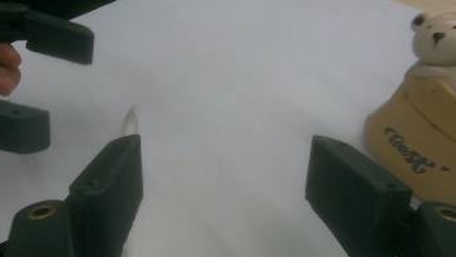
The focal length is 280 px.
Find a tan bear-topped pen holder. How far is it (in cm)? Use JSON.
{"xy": [426, 140], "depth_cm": 15.4}
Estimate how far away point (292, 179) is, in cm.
20.1
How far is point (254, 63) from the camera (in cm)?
28.2
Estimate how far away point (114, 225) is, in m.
0.070
